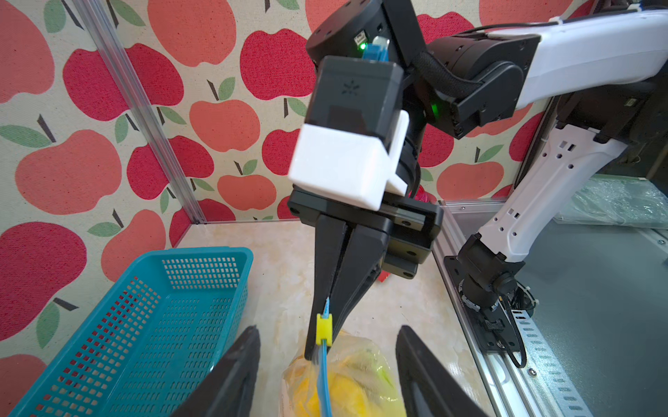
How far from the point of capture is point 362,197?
7.4cm

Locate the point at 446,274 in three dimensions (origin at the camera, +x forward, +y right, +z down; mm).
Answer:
(539, 271, 152)

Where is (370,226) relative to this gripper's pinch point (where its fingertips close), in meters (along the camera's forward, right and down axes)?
(0.039, 0.023, -0.038)

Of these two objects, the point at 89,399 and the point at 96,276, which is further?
the point at 96,276

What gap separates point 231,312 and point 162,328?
0.716 ft

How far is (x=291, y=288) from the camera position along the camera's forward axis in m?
0.55

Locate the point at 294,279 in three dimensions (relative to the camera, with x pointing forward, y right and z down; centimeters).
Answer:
(56.4, -8.4, 17.0)

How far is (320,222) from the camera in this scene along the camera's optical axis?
0.467 feet

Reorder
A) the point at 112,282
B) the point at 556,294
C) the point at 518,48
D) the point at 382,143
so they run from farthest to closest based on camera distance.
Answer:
the point at 112,282
the point at 556,294
the point at 518,48
the point at 382,143

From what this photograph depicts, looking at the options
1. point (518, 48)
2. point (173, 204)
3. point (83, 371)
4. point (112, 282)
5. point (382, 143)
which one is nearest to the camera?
point (382, 143)

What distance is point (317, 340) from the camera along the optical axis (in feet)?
0.40

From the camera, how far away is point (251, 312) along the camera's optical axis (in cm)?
50.6

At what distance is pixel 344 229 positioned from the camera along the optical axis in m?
0.14

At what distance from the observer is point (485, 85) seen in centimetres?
16.1

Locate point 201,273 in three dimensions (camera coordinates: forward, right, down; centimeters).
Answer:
(52.5, -28.8, 14.5)

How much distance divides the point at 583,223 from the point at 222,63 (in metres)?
1.00

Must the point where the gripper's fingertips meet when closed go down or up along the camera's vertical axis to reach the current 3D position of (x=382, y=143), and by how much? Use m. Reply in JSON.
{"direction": "up", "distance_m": 0.069}

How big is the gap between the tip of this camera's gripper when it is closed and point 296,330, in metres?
0.42

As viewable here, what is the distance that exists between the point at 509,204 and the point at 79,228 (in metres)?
0.80

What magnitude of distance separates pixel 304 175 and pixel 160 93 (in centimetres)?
71.3

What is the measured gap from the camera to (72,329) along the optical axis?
0.45m

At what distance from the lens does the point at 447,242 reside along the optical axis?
24.15 inches

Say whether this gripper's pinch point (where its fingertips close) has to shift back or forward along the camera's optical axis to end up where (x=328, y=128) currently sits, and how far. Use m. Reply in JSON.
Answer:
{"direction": "back", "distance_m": 0.018}

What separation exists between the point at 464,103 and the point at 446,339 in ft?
1.40

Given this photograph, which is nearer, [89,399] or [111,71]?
[89,399]

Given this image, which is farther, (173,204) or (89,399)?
(173,204)

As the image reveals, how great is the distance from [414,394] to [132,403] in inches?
21.26
